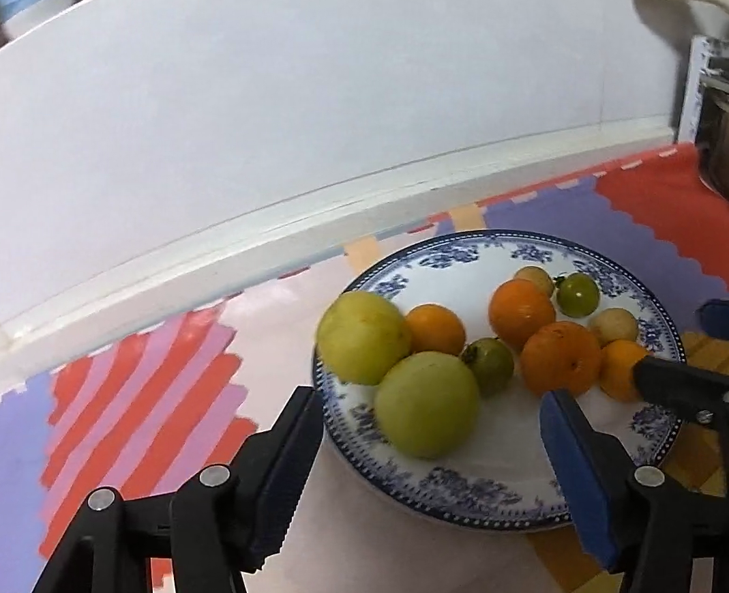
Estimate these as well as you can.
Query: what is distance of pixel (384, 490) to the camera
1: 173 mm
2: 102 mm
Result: 1
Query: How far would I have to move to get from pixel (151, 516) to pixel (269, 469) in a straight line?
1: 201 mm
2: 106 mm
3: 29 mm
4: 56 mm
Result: 3
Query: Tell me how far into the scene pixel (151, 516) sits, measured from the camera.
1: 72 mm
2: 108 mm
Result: 1
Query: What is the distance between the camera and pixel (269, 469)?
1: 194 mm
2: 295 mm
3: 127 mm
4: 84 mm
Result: 4
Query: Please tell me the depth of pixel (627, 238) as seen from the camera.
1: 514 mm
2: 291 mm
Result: 2
